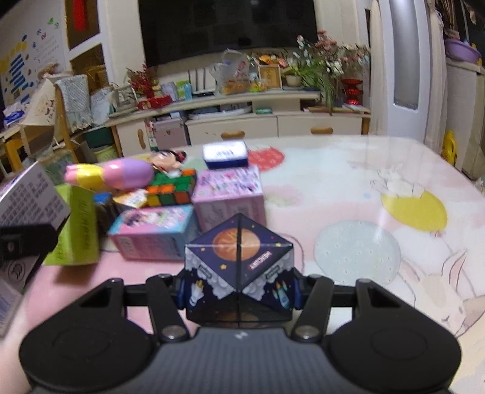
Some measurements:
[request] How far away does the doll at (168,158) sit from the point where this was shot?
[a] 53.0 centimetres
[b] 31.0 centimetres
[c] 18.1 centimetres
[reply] [b] 31.0 centimetres
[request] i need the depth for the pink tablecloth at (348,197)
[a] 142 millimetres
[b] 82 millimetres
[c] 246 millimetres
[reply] [c] 246 millimetres
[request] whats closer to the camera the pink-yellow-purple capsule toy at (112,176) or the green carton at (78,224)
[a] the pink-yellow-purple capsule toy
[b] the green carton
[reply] [b] the green carton
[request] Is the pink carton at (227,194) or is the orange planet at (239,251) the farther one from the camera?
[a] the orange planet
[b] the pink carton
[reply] [b] the pink carton
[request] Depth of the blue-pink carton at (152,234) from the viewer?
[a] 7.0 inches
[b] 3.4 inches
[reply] [a] 7.0 inches
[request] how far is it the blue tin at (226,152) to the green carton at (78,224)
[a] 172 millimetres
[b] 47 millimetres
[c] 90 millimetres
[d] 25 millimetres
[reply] [a] 172 millimetres
